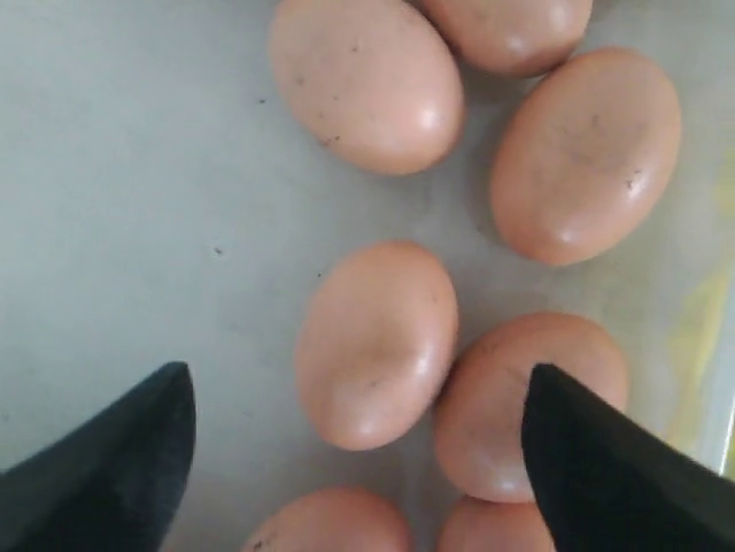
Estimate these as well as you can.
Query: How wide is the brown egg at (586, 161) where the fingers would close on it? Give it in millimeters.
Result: 39 millimeters
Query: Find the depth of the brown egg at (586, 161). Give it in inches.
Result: 5.2 inches
